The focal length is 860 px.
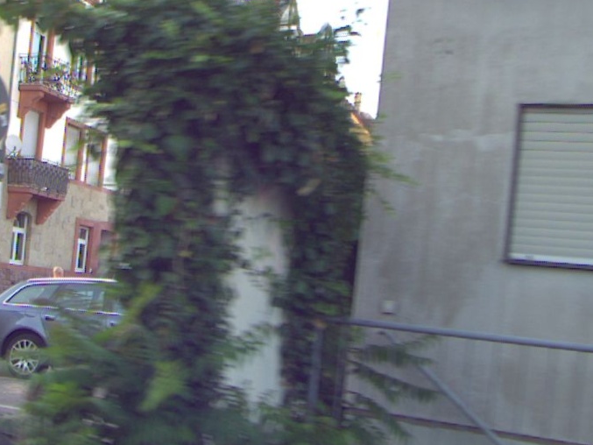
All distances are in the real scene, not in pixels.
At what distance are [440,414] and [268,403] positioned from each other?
1.72m

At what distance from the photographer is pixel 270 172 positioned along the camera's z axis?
426cm

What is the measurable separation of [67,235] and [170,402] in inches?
1234

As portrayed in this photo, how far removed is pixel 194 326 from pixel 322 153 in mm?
1156

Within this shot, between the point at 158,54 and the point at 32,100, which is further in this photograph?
the point at 32,100

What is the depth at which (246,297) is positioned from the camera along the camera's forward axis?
4.38 meters

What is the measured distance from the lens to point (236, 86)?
3754 millimetres

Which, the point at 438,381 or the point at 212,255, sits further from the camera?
the point at 438,381

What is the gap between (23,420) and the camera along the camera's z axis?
799cm

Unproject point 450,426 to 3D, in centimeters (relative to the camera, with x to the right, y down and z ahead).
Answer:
(103, 133, 597)

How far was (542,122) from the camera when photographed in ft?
19.9

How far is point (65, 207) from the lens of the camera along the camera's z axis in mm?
33457

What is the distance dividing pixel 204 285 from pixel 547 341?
2.92 m

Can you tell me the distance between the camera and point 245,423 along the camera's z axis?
4232mm

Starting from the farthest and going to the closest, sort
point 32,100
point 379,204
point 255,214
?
point 32,100
point 379,204
point 255,214

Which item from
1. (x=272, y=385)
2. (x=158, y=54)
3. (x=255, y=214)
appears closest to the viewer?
(x=158, y=54)

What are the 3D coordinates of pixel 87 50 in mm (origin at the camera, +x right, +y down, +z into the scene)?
(-953, -750, 3899)

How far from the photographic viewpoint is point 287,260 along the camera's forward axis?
498cm

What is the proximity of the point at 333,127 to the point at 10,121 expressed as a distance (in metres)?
3.77

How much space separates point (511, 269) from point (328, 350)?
1531 mm

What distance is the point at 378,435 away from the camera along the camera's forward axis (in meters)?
4.99

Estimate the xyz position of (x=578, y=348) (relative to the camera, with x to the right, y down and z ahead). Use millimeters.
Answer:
(1794, 786, 5810)
